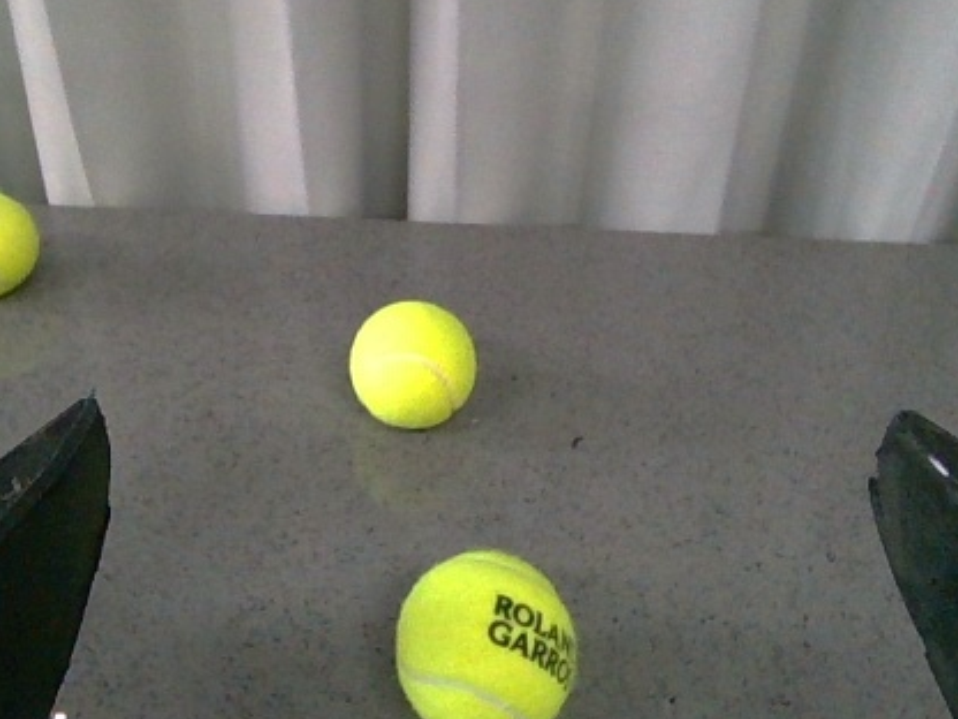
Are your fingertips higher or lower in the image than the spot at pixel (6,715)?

higher

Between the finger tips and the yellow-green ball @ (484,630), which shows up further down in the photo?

the yellow-green ball @ (484,630)

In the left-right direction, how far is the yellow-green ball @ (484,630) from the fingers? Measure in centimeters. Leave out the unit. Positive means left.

-2

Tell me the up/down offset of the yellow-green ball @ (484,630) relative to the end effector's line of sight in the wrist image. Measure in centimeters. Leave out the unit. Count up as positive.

-22

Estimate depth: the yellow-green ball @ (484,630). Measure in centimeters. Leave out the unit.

32

